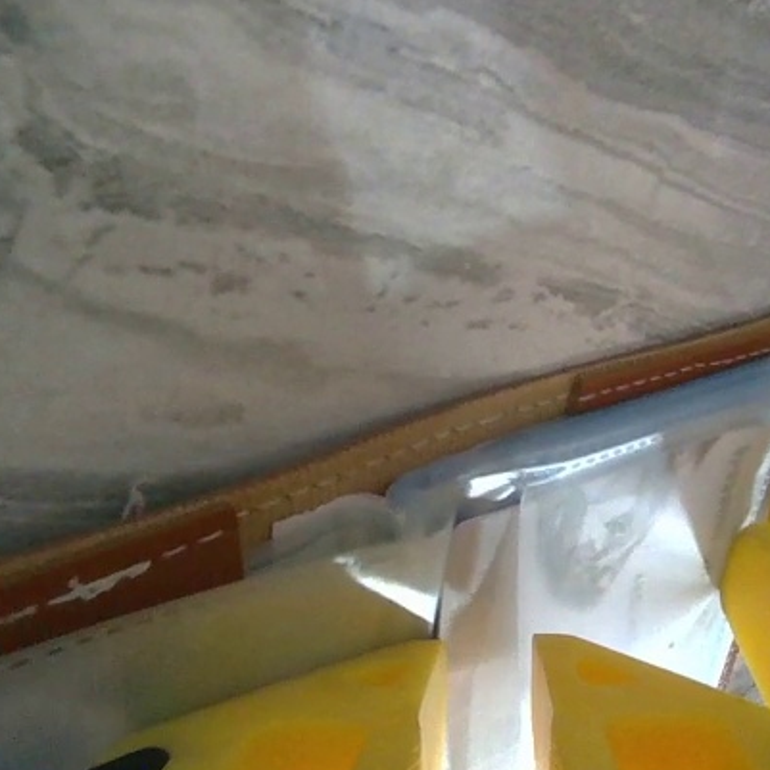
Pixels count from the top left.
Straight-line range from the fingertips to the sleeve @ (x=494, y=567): 1.5cm.
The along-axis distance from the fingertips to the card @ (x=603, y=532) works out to 1.3cm.
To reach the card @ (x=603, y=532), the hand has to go right.
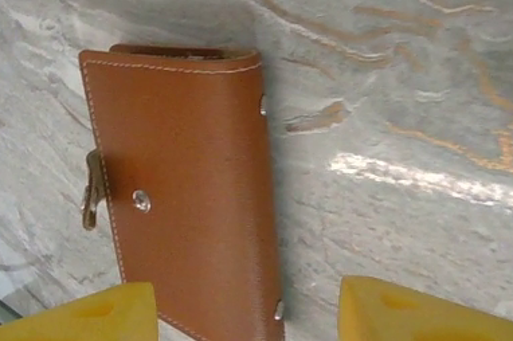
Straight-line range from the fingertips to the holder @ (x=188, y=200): 8.2cm.
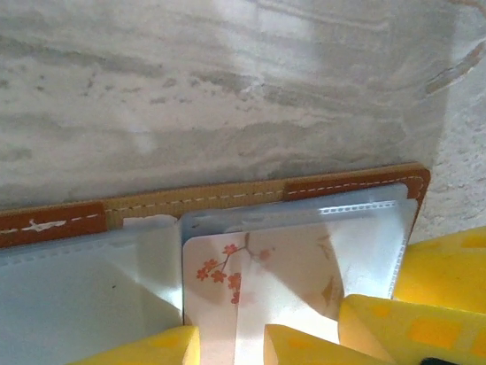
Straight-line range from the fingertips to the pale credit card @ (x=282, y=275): 2.3cm.
